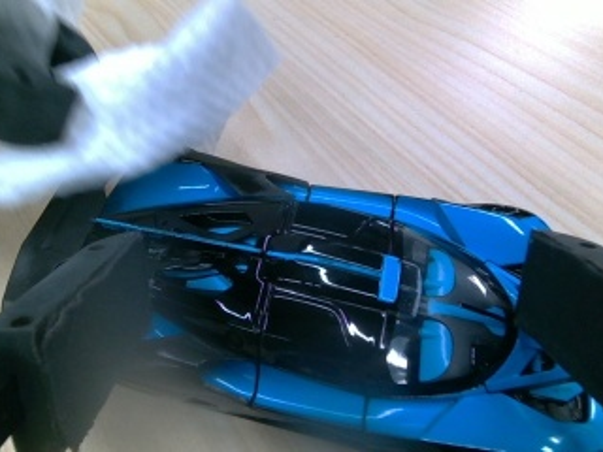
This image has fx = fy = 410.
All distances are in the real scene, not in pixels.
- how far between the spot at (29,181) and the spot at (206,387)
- ~0.067 metres
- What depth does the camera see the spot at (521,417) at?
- ~0.085 metres
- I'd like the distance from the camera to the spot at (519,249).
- ~0.106 metres
